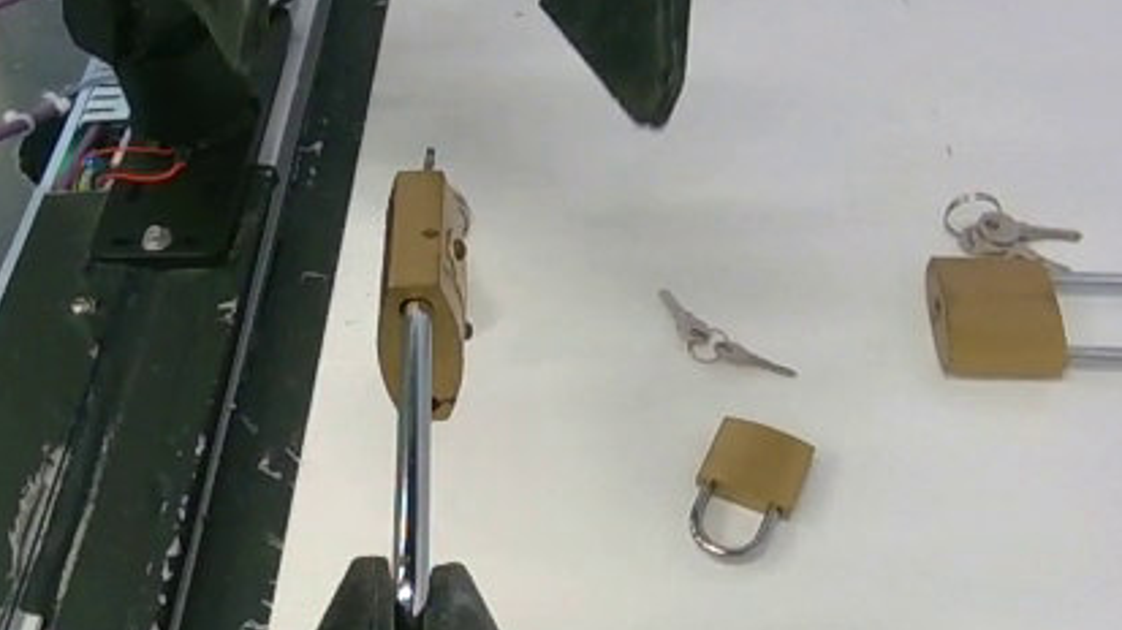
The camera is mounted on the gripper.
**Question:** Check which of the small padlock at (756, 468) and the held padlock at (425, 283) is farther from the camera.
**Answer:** the small padlock

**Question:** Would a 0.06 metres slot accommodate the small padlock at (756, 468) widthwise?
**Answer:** yes

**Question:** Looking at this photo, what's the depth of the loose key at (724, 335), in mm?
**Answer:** 456 millimetres

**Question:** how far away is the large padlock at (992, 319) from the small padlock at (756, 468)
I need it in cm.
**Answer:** 12 centimetres

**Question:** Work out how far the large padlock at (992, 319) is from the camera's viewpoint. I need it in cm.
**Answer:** 43 centimetres

